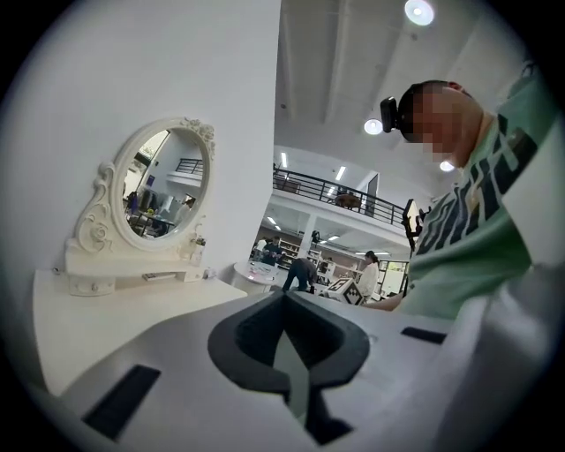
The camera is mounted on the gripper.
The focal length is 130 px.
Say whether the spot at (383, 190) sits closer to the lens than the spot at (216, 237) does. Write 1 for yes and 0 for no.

0

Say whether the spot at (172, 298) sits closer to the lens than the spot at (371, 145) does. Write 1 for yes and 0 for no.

1

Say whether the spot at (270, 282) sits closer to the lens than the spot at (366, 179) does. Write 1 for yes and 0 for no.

1

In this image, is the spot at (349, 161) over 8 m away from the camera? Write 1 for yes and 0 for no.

0

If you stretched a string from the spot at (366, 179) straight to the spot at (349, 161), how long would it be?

1.18 m.

